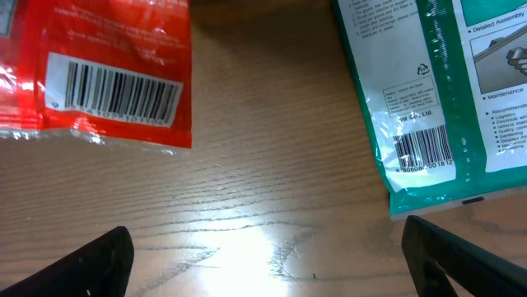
Find: distance between gripper tips and the red packet. [millimeters]
Roughly 90 millimetres
